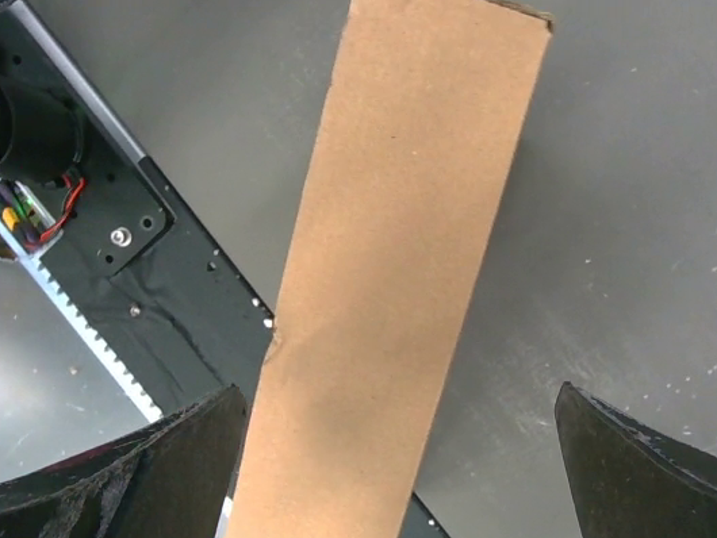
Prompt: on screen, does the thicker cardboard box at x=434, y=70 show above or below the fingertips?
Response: above

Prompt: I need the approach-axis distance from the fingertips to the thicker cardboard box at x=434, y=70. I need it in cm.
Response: 8.1

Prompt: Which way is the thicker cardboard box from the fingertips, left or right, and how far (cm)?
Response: right by 1.1

